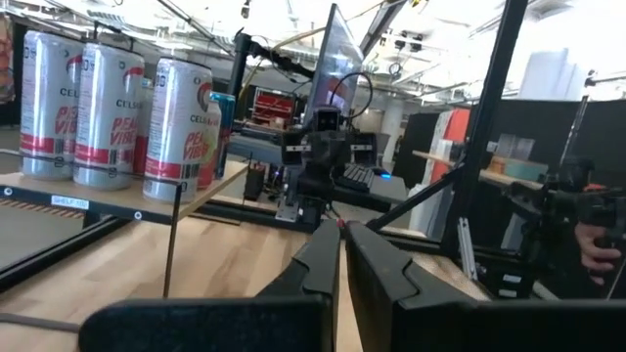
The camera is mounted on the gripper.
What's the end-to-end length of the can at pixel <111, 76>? Estimated 14.9 cm.
